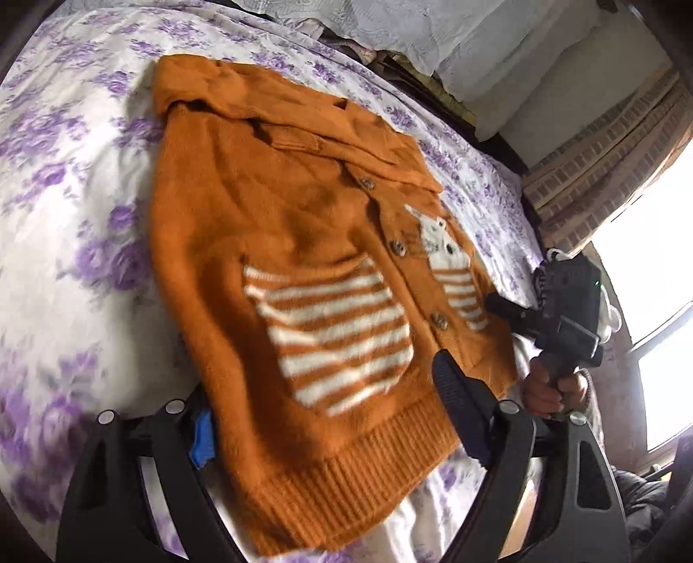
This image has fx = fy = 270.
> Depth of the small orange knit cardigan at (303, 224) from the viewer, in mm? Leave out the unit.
151
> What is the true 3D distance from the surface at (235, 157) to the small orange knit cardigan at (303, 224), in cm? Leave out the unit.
6.4
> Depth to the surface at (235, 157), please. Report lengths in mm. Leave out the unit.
144
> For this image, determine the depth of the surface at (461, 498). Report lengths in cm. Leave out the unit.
12.1
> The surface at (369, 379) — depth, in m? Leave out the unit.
0.123
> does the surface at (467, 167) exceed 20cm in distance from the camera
yes
